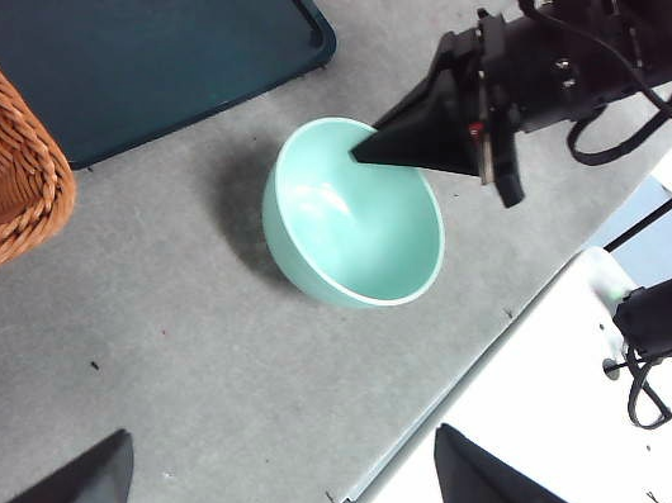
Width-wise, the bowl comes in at 11.6 centimeters.
